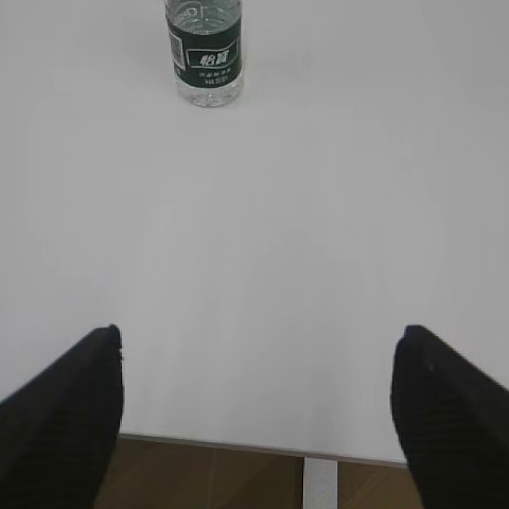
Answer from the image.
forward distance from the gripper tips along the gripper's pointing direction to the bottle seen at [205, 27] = 0.32 m
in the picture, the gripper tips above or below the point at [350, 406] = above
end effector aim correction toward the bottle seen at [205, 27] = 0.03 m to the left / 0.05 m up
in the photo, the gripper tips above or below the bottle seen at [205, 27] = below
